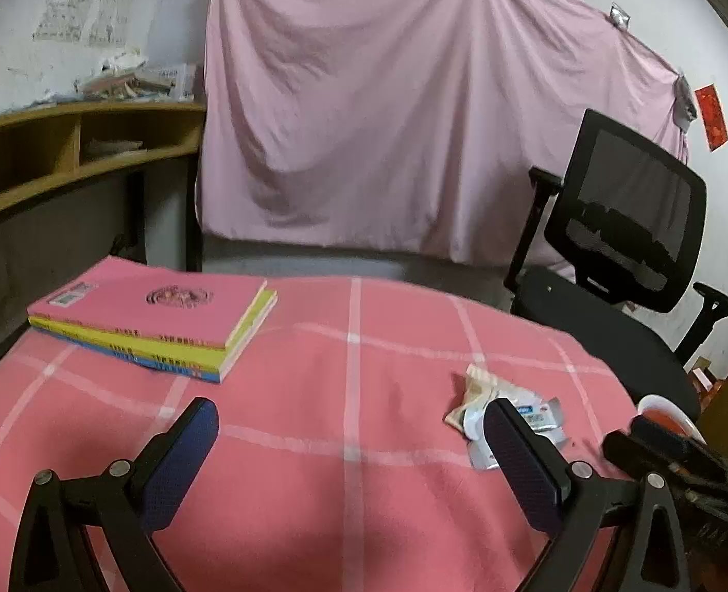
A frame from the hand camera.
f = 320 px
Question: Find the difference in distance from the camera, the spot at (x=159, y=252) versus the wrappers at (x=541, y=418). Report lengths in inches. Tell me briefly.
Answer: Approximately 34.3 inches.

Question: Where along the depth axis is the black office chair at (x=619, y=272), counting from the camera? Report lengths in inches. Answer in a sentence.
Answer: Its depth is about 26.1 inches.

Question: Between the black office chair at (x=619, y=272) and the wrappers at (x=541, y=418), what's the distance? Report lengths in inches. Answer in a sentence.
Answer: It's about 30.4 inches.

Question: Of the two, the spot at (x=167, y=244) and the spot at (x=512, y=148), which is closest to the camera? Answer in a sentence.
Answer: It's the spot at (x=512, y=148).

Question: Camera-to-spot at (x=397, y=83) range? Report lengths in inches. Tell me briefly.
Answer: 30.8 inches from the camera.

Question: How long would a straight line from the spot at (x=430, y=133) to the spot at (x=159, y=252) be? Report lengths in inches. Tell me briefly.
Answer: Looks like 42.4 inches.

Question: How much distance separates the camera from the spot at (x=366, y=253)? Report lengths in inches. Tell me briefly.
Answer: Around 41.6 inches.

